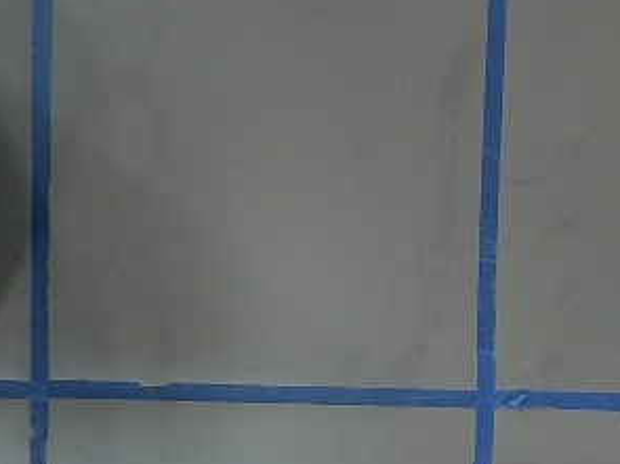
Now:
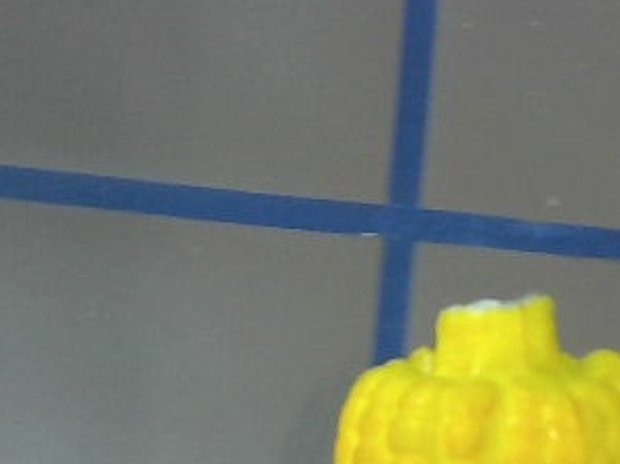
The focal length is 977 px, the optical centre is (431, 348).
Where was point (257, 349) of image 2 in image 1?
[424, 36]
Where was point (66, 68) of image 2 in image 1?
out of view
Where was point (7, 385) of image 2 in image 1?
[285, 67]
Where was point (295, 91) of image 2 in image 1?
out of view
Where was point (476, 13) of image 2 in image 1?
out of view
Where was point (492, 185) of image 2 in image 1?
out of view
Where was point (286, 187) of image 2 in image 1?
out of view
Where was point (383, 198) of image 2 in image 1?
out of view
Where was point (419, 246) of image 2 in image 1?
out of view
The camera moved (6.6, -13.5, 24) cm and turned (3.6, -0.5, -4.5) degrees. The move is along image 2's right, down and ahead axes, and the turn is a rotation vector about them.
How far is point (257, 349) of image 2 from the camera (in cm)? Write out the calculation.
Same point in image 1: (424, 36)
Lens distortion: small
Without the rotation = (424, 36) rotated by (-3.6, 0.5, 4.5) degrees = (454, 103)
Parallax in y = 103 - 349 = -246 px
Pixels from centre = 103 - 348 = -245 px
Depth = (focal length * move down - pixels from centre * move ahead) / parallax = (977 * (-13.5) - (-245) * 24) / (-246) = (-13189.5 - (-5880)) / (-246) = -7309.5 / (-246) = 29.7 cm
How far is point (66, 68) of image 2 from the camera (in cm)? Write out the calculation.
Same point in image 1: out of view, so can't triangulate
Depth by eye: about 29.2 cm
